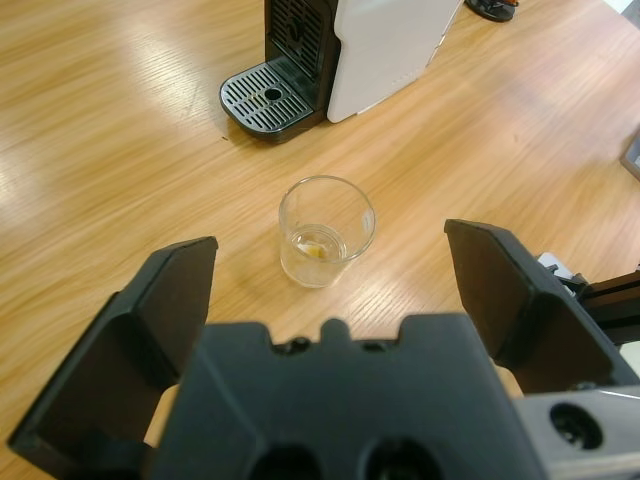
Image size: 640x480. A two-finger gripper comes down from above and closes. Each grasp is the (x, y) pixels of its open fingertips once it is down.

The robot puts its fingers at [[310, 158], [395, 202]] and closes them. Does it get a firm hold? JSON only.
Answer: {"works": false, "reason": "misses"}

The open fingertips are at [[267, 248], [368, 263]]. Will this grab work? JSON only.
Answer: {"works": true}

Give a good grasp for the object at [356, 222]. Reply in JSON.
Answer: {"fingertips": [[271, 209], [374, 251]]}

